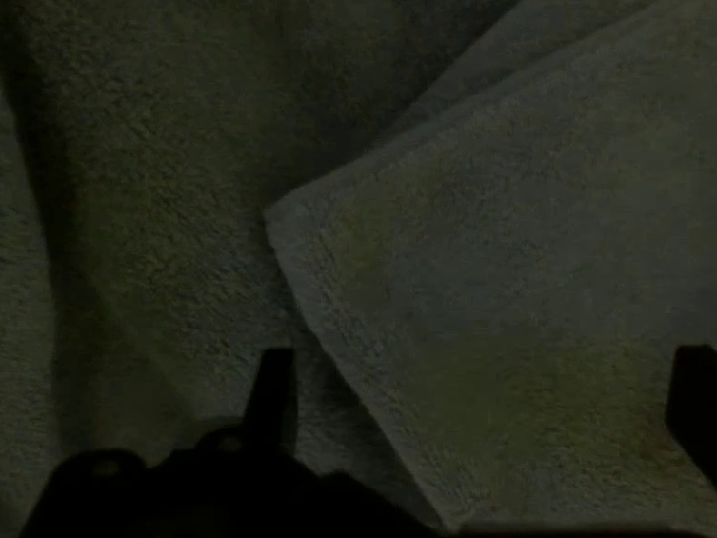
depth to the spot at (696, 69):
22.4 centimetres
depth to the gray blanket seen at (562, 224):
22.1 centimetres
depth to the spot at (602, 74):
22.0 centimetres
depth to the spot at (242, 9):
20.5 centimetres
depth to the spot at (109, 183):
20.1 centimetres
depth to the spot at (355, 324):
21.1 centimetres
